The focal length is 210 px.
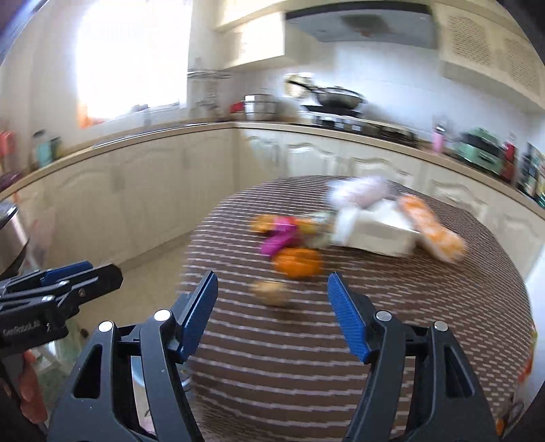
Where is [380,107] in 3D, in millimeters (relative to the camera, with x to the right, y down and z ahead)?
(739, -774, 1125)

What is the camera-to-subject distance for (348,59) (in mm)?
1110

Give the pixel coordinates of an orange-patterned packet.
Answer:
(432,228)

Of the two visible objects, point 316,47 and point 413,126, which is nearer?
point 413,126

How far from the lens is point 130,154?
891 millimetres

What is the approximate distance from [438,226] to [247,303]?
24.5 centimetres

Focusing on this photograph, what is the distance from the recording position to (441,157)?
645 mm

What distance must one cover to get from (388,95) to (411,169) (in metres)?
0.722

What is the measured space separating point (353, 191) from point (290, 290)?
175 mm

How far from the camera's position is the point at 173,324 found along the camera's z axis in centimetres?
6.7

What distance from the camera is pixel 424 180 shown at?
704mm

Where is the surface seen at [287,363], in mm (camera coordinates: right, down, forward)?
(11, 94, 116)

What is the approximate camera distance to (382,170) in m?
0.828

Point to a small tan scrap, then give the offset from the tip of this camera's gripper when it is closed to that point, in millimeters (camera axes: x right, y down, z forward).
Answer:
(272,292), offset (0, 20, 30)

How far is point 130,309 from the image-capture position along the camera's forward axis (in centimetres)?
85.2

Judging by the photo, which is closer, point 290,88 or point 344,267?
point 344,267

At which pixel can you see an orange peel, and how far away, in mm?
[298, 260], 192 mm

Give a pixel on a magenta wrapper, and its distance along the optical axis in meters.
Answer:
(288, 234), 0.217 meters

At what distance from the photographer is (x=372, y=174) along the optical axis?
0.867 m

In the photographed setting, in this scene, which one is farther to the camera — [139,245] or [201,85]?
[201,85]

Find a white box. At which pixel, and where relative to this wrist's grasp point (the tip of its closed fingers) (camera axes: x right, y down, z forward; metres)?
(378, 233), offset (0.112, -0.024, 0.073)

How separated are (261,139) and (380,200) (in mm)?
1111
